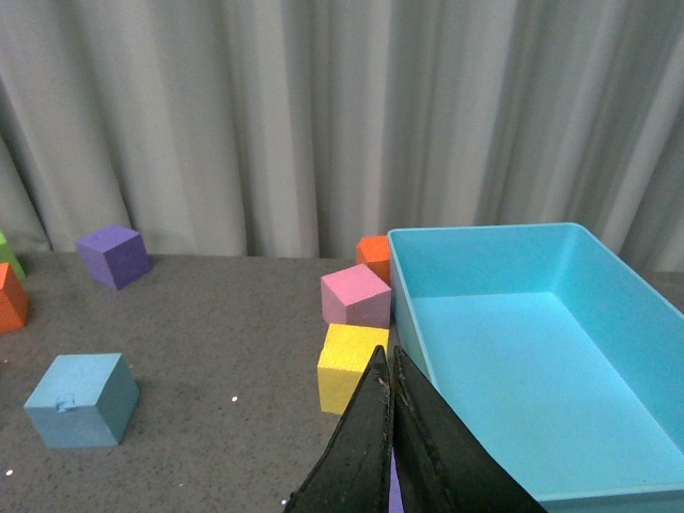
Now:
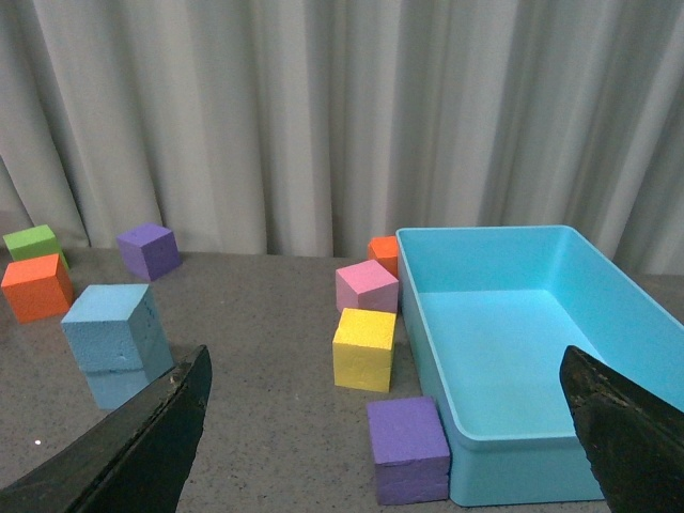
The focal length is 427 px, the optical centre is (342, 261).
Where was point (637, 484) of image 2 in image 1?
on the gripper
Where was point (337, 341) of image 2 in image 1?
[322, 365]
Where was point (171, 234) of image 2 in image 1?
[138, 237]
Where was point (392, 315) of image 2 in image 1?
[385, 331]
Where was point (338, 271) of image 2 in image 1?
[323, 279]
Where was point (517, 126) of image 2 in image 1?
[518, 113]
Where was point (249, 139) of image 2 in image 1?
[222, 130]
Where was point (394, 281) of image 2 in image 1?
[386, 289]
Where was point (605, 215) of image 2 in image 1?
[612, 208]
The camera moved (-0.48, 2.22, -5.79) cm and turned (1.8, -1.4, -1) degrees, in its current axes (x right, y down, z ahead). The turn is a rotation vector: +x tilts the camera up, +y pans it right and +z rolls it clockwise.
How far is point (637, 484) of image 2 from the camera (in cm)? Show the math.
In image 1: it moves with the camera, so can't triangulate
Depth by eye ≈ 7.6 cm
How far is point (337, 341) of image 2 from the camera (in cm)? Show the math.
In image 1: (322, 365)
Lens distortion: small
Corrected for the turn = (322, 365) rotated by (-1.8, 1.4, 1) degrees = (330, 379)
Disparity in y = 379 - 341 = 38 px
Pixels from centre = 379 - 261 = 118 px
Depth = (focal length · move down - pixels from centre · move ahead) / disparity = (427 · 2.22 - 118 · (-5.79)) / 38 = (947.94 - (-683.22)) / 38 = 1631.16 / 38 = 42.9 cm
